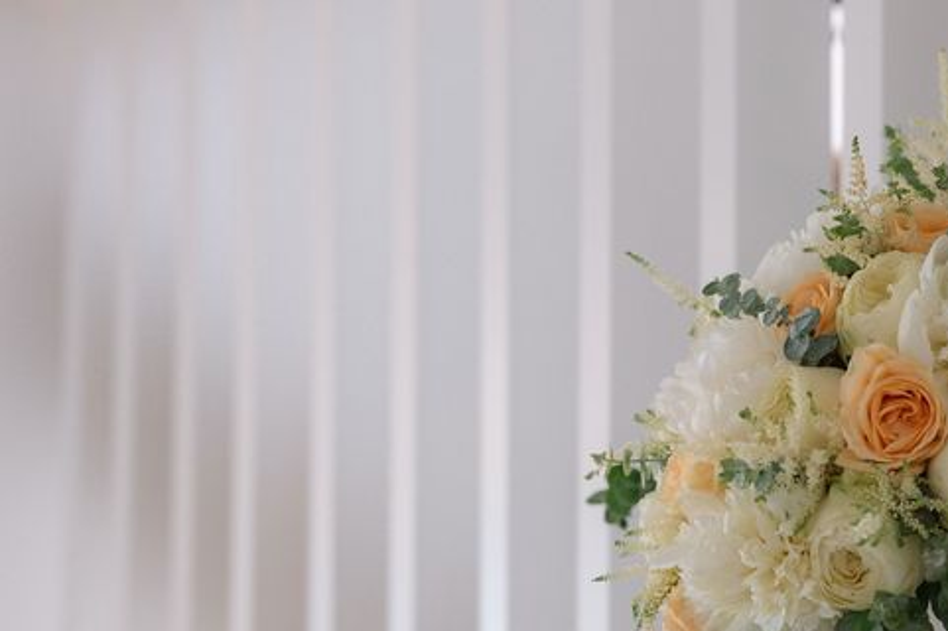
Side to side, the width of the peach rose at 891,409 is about 6.3 centimeters.
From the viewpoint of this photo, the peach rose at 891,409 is 110.9 centimeters away.
